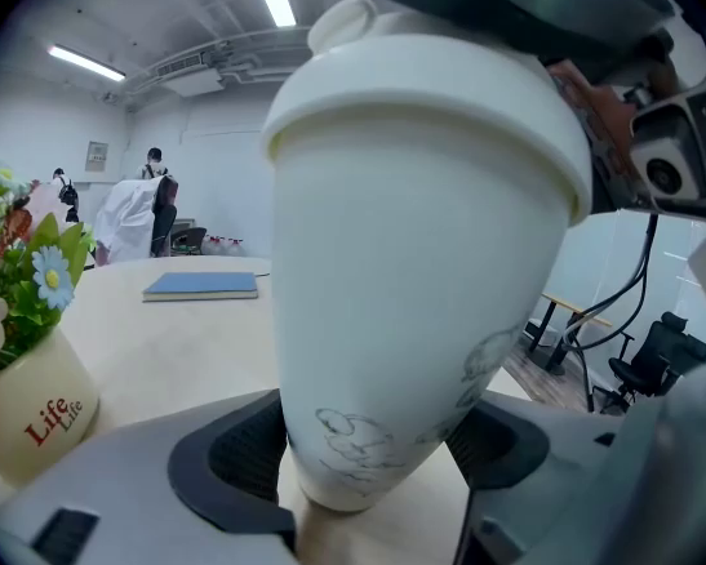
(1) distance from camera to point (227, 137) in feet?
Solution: Around 7.8 ft.
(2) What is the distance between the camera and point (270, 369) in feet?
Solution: Around 0.6 ft.
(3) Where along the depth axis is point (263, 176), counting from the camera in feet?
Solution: Around 8.3 ft.
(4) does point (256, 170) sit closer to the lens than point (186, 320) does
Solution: No.
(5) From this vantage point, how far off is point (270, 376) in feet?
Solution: Around 0.6 ft.
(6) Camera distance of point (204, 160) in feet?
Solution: Around 8.0 ft.
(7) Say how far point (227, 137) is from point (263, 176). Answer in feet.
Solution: Around 3.2 ft.
